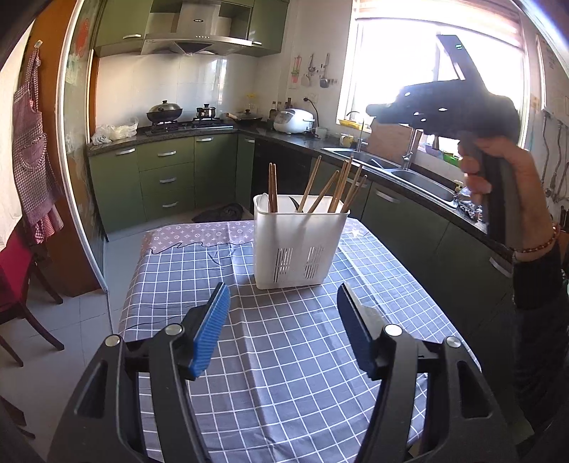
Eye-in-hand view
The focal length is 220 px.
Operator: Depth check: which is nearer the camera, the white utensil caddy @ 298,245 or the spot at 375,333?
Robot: the spot at 375,333
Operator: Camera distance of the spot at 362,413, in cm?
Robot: 20.2 cm
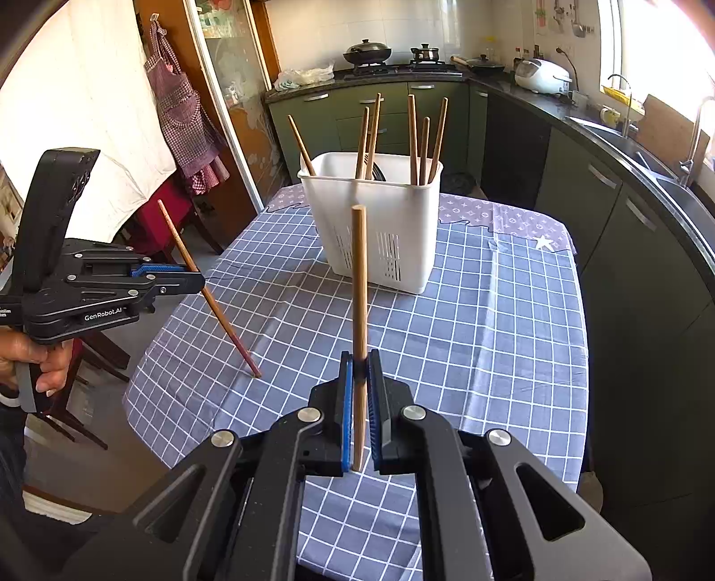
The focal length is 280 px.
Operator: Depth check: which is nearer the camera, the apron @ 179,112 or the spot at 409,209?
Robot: the spot at 409,209
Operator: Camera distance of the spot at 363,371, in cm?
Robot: 11.4 cm
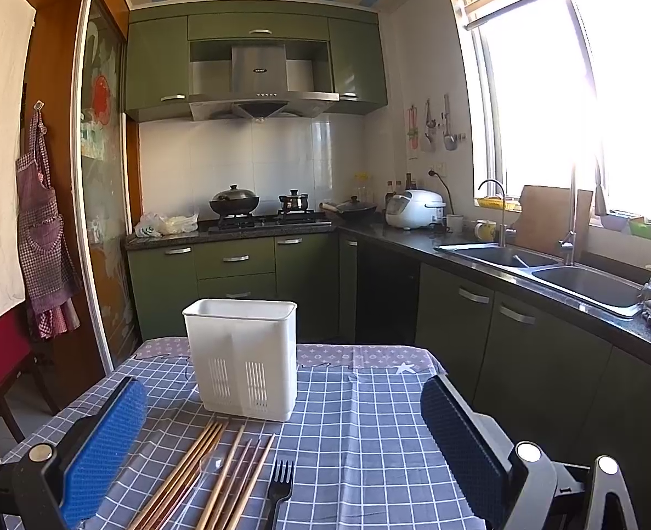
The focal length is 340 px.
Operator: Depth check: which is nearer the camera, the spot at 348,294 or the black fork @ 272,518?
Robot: the black fork @ 272,518
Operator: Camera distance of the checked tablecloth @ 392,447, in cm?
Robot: 37.3 cm
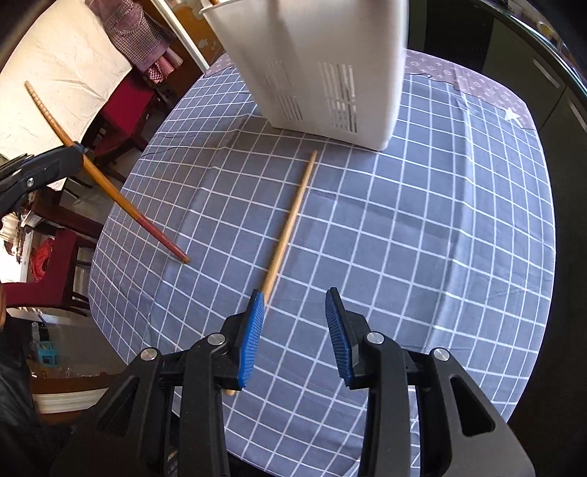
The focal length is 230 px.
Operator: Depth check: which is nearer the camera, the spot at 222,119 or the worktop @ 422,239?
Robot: the worktop @ 422,239
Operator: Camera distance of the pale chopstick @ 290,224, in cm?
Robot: 19.0 cm
